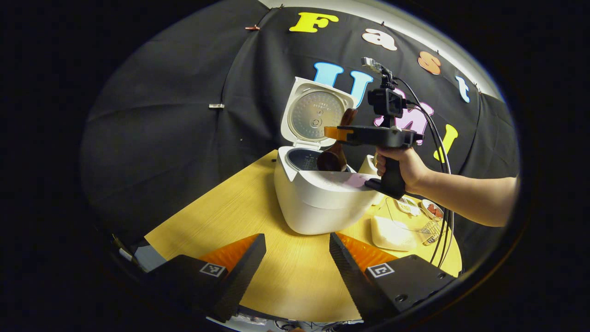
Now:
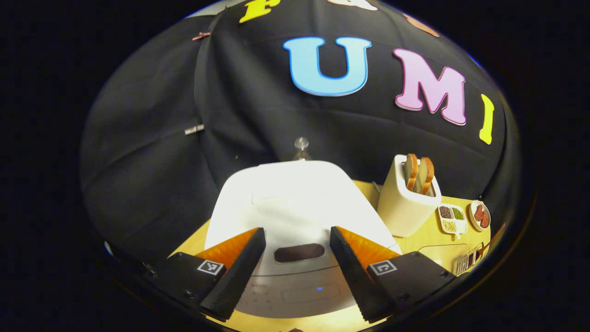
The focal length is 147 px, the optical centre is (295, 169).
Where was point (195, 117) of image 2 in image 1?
[219, 97]
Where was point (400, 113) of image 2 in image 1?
[373, 130]
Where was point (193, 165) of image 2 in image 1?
[202, 137]
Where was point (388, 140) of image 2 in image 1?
[361, 146]
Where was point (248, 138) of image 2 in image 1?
[260, 125]
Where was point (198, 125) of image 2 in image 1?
[220, 104]
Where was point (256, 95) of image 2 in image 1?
[280, 95]
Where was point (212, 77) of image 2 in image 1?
[248, 69]
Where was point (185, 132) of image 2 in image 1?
[209, 105]
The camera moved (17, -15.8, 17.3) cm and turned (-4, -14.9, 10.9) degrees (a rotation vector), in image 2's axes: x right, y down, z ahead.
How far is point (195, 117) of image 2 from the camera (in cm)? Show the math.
Match in image 1: (219, 97)
Lens distortion: too large to triangulate
Depth ≈ 59.3 cm
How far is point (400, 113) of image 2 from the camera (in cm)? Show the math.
Match in image 1: (373, 130)
Lens distortion: too large to triangulate
Depth ≈ 38.0 cm
